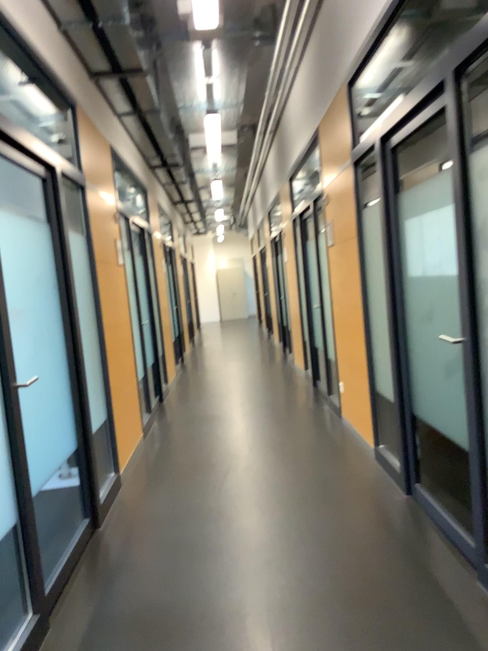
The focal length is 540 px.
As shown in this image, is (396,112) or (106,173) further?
(106,173)

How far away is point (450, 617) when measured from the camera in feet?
6.74

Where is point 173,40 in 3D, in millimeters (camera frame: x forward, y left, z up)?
(4207, 563, 2206)

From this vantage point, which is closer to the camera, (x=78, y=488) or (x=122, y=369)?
(x=78, y=488)

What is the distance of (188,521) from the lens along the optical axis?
3061mm

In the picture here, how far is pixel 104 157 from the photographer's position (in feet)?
14.2

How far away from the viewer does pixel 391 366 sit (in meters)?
3.24

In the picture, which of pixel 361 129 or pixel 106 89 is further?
pixel 106 89

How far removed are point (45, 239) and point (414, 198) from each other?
6.25 ft

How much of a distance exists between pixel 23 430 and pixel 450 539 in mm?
2185

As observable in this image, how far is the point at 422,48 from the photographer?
3.97 meters

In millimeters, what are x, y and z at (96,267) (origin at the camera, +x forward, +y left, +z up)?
(3779, 1040, 396)

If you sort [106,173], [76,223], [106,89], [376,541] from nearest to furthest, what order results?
[376,541]
[76,223]
[106,173]
[106,89]

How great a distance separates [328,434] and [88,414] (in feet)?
6.72

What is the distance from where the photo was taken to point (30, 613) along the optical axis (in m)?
2.10

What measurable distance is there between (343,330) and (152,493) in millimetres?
1947

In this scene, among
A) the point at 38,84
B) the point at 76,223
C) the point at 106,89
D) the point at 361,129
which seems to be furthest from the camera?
the point at 106,89

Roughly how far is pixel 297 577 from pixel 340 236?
2.61m

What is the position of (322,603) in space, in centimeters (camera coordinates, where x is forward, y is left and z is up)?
(221, -32, -114)

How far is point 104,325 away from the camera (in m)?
3.80

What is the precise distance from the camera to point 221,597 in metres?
2.31

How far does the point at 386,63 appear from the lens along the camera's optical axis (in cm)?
398

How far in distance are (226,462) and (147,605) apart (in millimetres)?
1713
